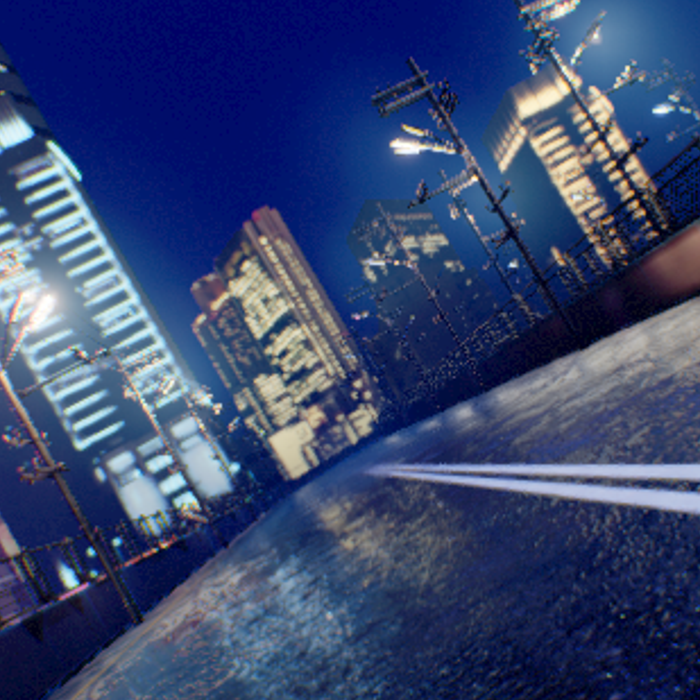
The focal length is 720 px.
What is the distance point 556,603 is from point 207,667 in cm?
445

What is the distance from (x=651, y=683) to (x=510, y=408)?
12.8 meters

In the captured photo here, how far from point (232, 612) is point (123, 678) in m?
1.50

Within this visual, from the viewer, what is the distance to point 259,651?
5.76 metres

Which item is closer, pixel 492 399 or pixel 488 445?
pixel 488 445

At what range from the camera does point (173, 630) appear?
11276 millimetres

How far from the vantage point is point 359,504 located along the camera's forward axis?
13.7 metres

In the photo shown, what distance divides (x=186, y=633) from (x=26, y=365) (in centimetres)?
8193

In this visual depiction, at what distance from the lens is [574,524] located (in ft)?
12.6

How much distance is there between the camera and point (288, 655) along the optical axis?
196 inches

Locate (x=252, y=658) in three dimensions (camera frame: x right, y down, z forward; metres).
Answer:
(-0.70, 2.35, 5.66)

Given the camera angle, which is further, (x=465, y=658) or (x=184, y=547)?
(x=184, y=547)

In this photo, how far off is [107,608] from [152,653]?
8.72 meters

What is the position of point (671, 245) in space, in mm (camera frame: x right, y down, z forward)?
(6765, -2165, 14370)

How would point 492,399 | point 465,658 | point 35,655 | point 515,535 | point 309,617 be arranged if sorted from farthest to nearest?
point 492,399, point 35,655, point 309,617, point 515,535, point 465,658

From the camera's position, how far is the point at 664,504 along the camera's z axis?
325cm

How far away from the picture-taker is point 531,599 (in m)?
3.14

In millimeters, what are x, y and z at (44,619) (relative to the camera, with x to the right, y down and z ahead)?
(-5636, 5114, 14652)

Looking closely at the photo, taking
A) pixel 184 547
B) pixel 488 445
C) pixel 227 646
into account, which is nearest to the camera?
pixel 227 646

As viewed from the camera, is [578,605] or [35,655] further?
[35,655]

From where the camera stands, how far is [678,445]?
4.09 meters

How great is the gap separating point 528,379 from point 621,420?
1581cm

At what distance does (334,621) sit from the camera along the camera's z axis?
5.15m
